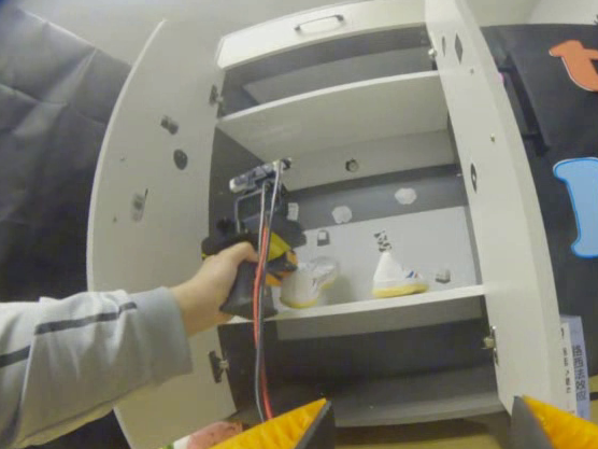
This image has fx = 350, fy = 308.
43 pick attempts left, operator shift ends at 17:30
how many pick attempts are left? There are 43 pick attempts left.
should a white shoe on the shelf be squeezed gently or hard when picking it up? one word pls Gently
does the spot at <530, 424> exceed 5 centimetres in distance from the camera Yes.
is the camera less than 110 centimetres away from the spot at <233, 380> Yes.
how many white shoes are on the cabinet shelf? There are two white shoes on the shelf.
Report the depth value at the standing shoe at <394, 276>. 49.8 centimetres.
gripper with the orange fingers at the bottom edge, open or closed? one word Open
